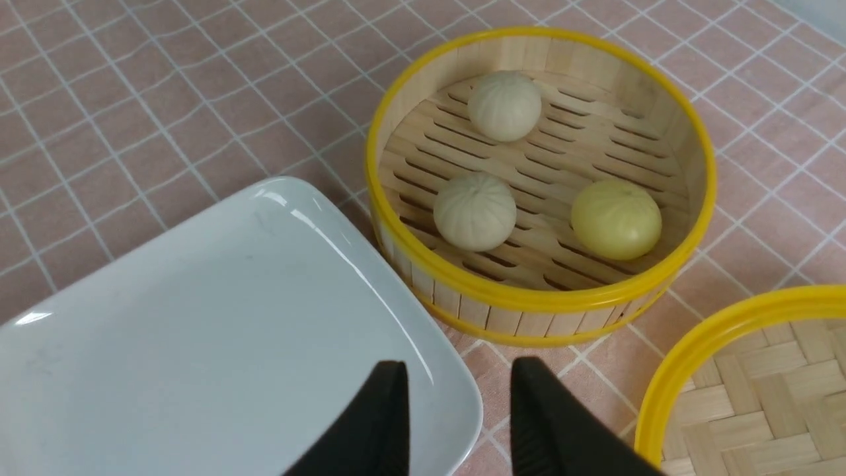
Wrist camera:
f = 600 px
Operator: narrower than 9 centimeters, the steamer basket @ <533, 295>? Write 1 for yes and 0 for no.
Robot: 0
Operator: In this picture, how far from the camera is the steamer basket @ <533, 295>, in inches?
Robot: 13.2 inches.
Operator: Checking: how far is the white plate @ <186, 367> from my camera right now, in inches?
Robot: 14.8 inches.
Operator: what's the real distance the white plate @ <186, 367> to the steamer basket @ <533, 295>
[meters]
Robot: 0.219 meters.
